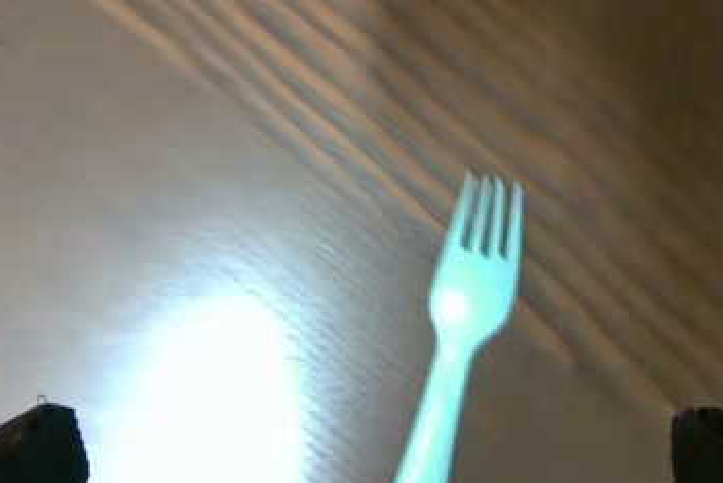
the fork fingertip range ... 5.1 inches
